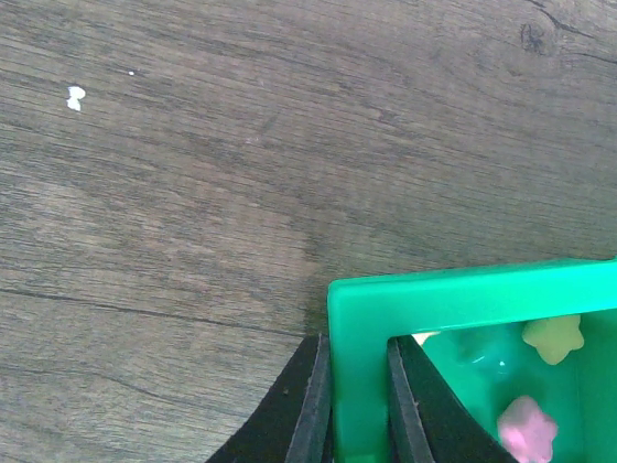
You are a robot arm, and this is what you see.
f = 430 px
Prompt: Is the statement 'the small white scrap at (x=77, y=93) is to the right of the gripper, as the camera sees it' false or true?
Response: false

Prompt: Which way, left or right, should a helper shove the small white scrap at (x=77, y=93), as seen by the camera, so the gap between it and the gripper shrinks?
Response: right

